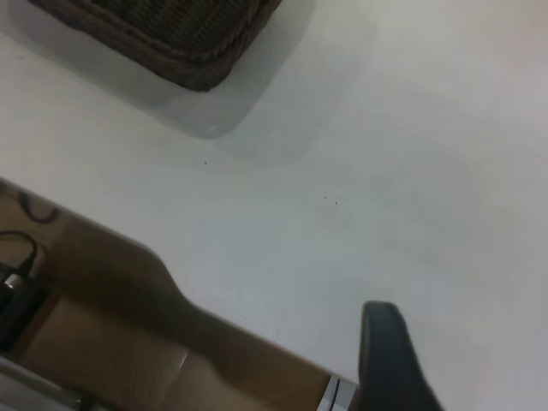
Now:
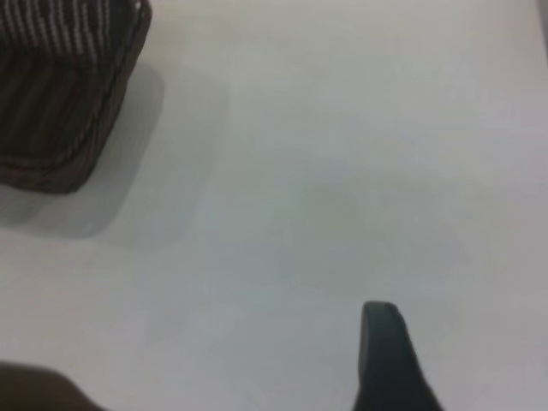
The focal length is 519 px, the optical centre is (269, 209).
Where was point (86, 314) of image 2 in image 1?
[190, 210]
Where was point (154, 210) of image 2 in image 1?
[274, 129]
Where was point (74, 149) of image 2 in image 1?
[221, 49]
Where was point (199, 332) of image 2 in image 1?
[288, 258]
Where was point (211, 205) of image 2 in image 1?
[330, 140]
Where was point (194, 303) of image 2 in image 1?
[290, 230]
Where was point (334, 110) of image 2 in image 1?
[486, 73]
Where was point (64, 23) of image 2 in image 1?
out of view
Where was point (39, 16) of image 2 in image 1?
out of view
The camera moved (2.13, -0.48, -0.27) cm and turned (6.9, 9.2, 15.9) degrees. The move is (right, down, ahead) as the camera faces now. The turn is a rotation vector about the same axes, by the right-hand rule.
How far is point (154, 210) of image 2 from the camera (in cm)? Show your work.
In image 1: (274, 129)
Lens distortion: small
With the camera's turn undone = (274, 129) rotated by (-6.9, -9.2, -15.9) degrees = (178, 204)
Shift in x = 178 - 154 = 24 px
Pixels from centre = 178 - 269 = -91 px
Depth = (focal length · move right - pixels from centre · move ahead) / shift = (519 · 2.13 - (-91) · (-0.27)) / 24 = (1105.47 - 24.57) / 24 = 1080.9 / 24 = 45.0 cm
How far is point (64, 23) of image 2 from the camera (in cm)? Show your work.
In image 1: out of view, so can't triangulate
Estimated depth ≈ 47.1 cm
